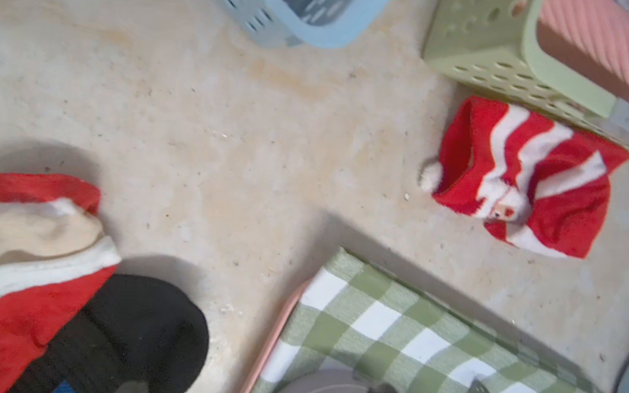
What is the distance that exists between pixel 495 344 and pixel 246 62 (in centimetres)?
24.1

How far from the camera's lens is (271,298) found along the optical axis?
0.822 ft

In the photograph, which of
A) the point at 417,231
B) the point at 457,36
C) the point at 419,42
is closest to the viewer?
the point at 457,36

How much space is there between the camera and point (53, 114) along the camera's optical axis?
181mm

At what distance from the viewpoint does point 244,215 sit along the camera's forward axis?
9.13 inches

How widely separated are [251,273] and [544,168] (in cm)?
19.9

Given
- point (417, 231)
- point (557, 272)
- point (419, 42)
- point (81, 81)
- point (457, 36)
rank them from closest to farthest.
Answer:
point (81, 81), point (457, 36), point (419, 42), point (417, 231), point (557, 272)

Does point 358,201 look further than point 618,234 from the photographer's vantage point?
No

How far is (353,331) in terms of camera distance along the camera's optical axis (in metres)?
0.265

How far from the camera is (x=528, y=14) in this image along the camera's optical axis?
0.187 metres

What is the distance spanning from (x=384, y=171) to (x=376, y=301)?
7.6 centimetres

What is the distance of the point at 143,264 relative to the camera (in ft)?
0.700

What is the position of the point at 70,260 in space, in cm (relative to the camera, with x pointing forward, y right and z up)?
(17.4, -11.5, -2.9)

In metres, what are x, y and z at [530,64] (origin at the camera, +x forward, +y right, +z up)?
(0.192, 0.093, 0.055)

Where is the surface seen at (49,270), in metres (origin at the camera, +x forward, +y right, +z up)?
(0.170, -0.124, -0.033)

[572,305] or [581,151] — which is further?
[572,305]

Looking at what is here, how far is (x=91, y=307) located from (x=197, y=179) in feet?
0.282

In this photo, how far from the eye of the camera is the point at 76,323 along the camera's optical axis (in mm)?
193

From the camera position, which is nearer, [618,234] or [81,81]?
[81,81]

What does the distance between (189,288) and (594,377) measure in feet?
1.141

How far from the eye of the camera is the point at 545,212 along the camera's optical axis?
0.283 metres

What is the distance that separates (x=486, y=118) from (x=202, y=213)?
176 mm

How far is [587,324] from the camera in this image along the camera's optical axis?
1.203ft
